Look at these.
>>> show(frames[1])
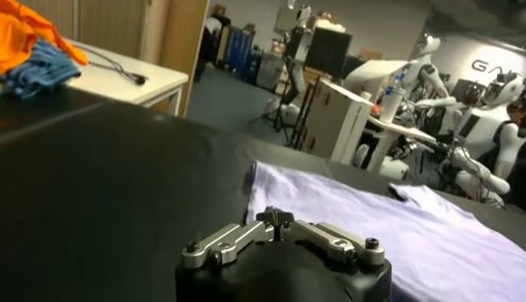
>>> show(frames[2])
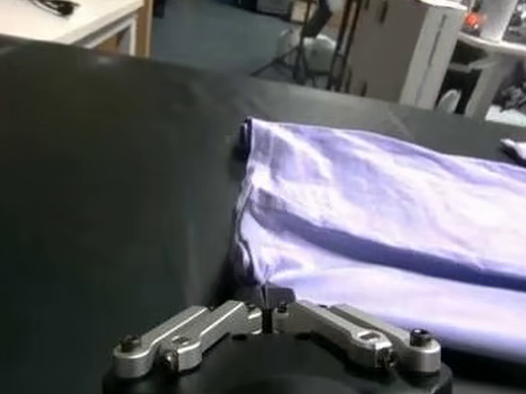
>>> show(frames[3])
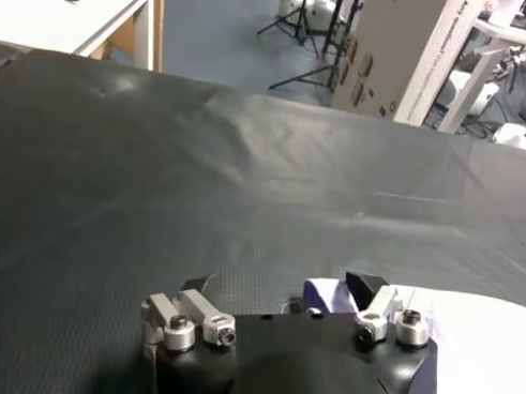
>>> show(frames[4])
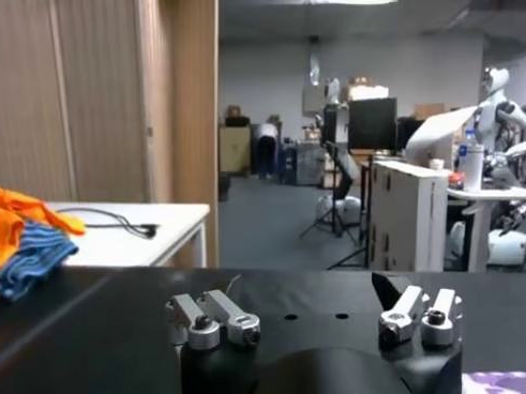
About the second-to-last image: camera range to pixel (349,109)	1.640 m
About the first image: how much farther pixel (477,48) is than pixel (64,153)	5.501 m
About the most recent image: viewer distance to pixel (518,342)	0.403 m
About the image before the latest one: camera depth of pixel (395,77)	1.218 m
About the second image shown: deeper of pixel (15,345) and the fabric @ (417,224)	the fabric @ (417,224)
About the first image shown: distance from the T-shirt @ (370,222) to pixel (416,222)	0.112 m
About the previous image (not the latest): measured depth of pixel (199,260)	0.235 m
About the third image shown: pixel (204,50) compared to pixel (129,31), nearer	pixel (129,31)
